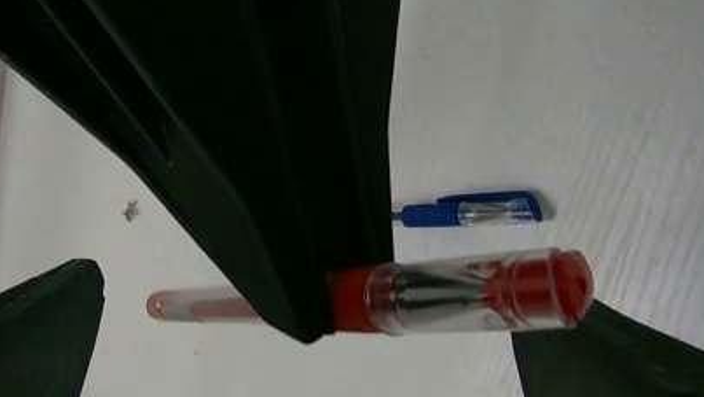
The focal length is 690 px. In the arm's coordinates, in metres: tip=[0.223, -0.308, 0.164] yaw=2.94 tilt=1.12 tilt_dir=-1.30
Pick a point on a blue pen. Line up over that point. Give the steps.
Blue pen: at (514, 205)
Where the gripper would land: (582, 258)
Offset right in the picture ≈ -0.026 m
Offset up in the picture ≈ 0.020 m
Picture right, in the arm's axes = (cos(yaw), sin(yaw)) = (cos(2.94), sin(2.94)) = (-0.980, 0.200)
Picture up, in the arm's axes = (-sin(yaw), cos(yaw)) = (-0.200, -0.980)
Move = offset right · picture right + offset up · picture up = -0.026 · (-0.980, 0.200) + 0.020 · (-0.200, -0.980) = (0.021, -0.025) m
Target = tip + move = (0.223, -0.308) + (0.021, -0.025) = (0.244, -0.333) m
Distance to move = √(0.021² + (-0.025)²) = 0.033 m
Lined up already (within 0.02 m)? 0.033 ≥ 0.02, so no
